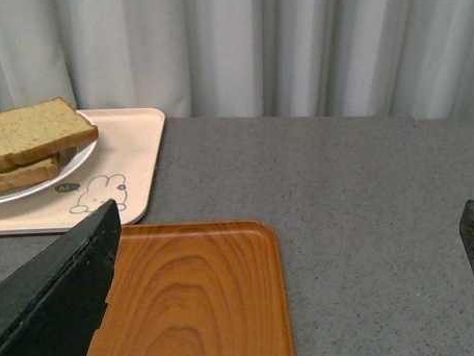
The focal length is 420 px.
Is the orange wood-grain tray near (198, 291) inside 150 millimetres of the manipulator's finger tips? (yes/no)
no
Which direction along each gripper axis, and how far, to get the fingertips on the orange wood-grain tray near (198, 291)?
left: 58 millimetres; down: 282 millimetres; forward: 189 millimetres
